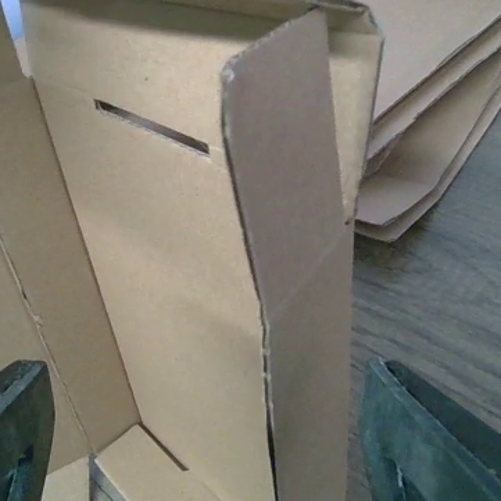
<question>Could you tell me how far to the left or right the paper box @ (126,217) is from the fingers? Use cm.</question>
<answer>left 2.6 centimeters</answer>
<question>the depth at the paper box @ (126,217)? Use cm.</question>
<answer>17.7 centimeters</answer>
